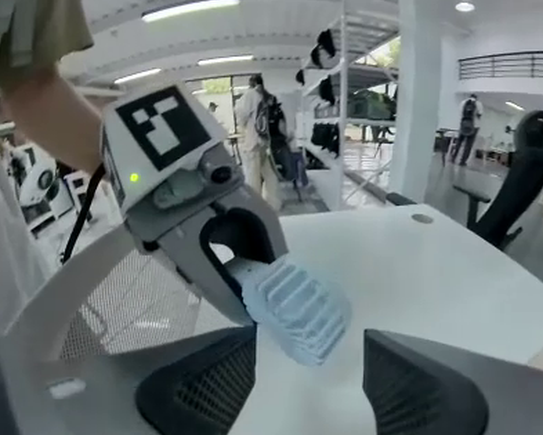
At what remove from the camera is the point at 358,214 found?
1.616ft

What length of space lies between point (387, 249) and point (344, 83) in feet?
4.598

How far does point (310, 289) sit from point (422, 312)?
23.3 cm

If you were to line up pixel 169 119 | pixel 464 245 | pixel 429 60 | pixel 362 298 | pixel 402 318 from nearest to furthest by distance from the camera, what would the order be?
pixel 169 119
pixel 402 318
pixel 362 298
pixel 464 245
pixel 429 60

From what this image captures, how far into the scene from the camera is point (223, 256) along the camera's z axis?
15.81 inches

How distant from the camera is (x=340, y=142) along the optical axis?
1.464 meters

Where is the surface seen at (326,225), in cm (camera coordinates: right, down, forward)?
(12.4, 1.8, 45.6)

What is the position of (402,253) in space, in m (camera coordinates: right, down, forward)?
(0.244, 0.067, 0.337)

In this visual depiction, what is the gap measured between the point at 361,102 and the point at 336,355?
5.691ft

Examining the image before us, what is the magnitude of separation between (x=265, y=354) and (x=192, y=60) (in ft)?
18.863

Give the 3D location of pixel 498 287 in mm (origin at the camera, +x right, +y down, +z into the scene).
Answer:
(370, 117, 210)

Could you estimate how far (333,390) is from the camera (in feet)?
0.540

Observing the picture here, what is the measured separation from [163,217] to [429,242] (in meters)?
0.455

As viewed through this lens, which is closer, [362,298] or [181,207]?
[181,207]

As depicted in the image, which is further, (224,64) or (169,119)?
(224,64)

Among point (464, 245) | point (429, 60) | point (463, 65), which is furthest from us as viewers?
point (463, 65)

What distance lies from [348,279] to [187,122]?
11.56 inches

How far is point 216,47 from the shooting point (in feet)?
11.926

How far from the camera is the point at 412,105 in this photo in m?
1.124

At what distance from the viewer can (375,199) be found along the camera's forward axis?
6.903 feet

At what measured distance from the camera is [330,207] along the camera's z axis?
217.7 centimetres

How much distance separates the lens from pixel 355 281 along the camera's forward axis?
29.7 centimetres

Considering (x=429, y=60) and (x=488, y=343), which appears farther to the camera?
(x=429, y=60)
